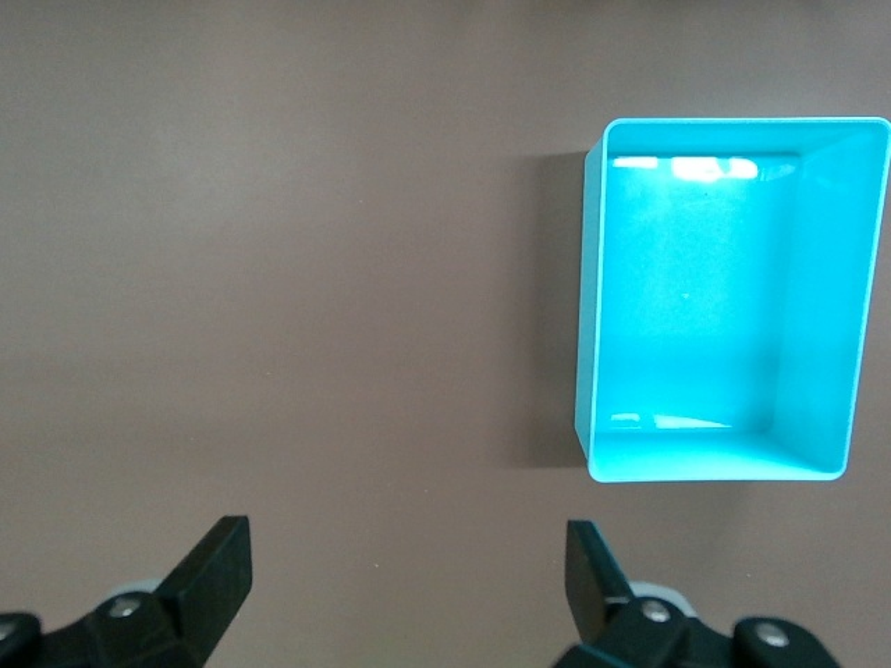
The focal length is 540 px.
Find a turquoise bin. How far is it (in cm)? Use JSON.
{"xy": [731, 228], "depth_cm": 55.3}
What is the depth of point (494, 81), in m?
0.531
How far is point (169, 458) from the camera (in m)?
0.601
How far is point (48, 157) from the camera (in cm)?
54.5
